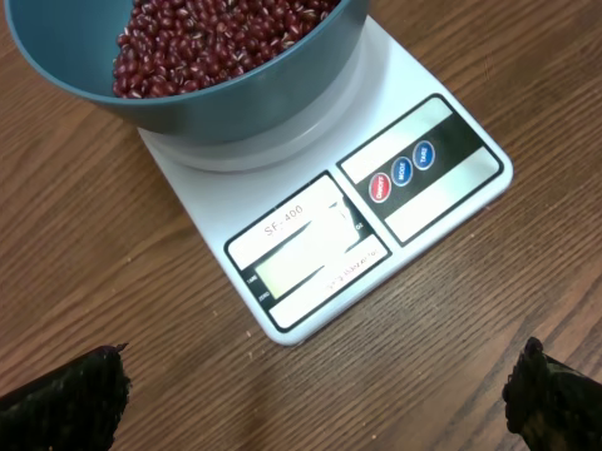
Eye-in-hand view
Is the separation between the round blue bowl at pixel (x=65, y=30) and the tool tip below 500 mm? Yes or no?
Yes.
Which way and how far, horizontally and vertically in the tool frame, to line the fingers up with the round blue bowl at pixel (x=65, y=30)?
Left by 128 mm, up by 72 mm.
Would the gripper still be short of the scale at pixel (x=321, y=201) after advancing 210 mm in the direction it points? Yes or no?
No.
